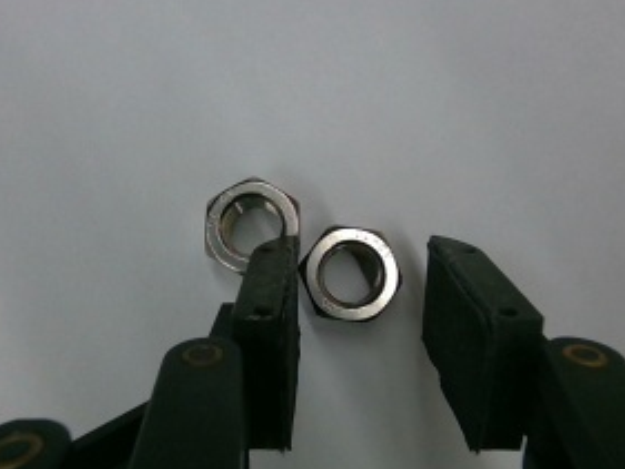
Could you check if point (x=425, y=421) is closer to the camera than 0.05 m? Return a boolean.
False
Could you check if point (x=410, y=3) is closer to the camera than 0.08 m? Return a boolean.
False
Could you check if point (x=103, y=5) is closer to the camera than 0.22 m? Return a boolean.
True
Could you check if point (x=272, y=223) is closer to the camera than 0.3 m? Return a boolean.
True
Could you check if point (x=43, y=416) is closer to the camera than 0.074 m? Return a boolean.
False
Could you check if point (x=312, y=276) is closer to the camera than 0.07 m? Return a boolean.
False
